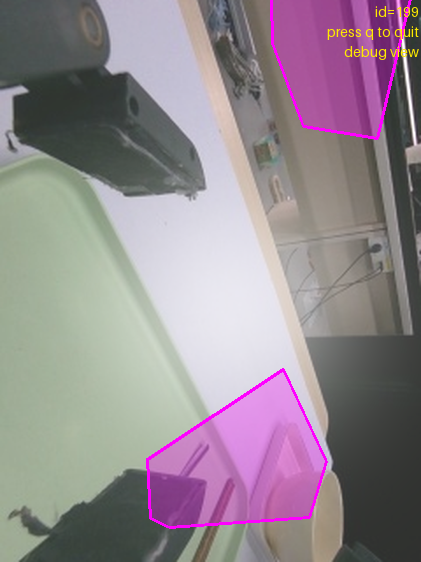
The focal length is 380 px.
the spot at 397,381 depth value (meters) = 1.283
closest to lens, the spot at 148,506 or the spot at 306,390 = spot at 148,506
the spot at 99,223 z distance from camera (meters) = 0.262
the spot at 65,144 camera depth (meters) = 0.072
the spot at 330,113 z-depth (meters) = 1.532
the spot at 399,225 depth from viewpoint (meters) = 1.577
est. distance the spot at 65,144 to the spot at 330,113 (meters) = 1.667
